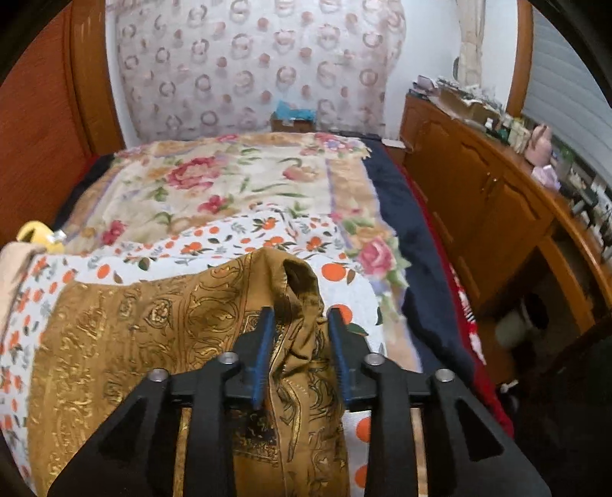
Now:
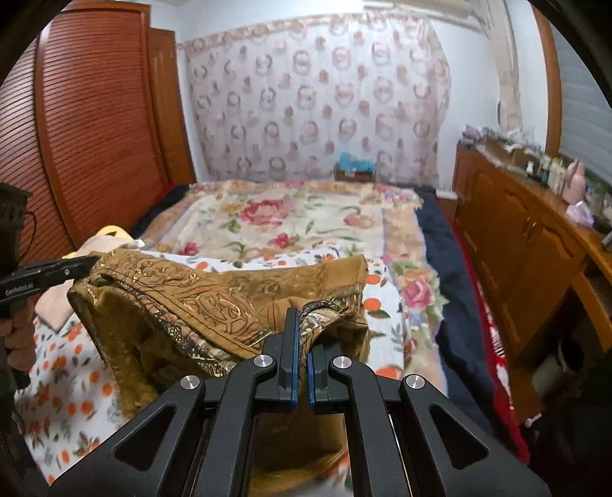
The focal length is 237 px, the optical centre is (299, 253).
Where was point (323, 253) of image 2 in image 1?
[264, 217]
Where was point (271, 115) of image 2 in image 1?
[202, 67]
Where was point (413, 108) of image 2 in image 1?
[360, 56]
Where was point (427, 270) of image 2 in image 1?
[383, 229]
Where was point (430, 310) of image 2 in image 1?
[393, 276]
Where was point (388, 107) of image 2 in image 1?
[333, 54]
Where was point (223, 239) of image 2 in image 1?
[149, 211]
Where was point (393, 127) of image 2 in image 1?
[337, 75]
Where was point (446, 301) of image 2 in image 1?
[409, 264]
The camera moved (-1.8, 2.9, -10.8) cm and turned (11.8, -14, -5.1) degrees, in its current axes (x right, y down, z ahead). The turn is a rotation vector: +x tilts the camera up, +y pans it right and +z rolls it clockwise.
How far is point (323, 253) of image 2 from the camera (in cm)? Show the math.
Match in image 1: (264, 217)
Lens distortion: small
Corrected for the turn = (264, 217) rotated by (-11.8, 14, 5.1) degrees = (324, 266)
Shift in y = 266 - 253 = 13 px
Pixels from centre = 266 - 253 = 13 px
Depth = (focal length × move down - pixels from centre × move ahead) / shift = (237 × 2.9 - 13 × (-10.8)) / 13 = (687.3 - (-140.4)) / 13 = 827.7 / 13 = 63.7 cm
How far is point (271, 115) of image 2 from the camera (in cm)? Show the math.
Match in image 1: (202, 67)
Lens distortion: too large to triangulate
Depth ≈ 173.9 cm
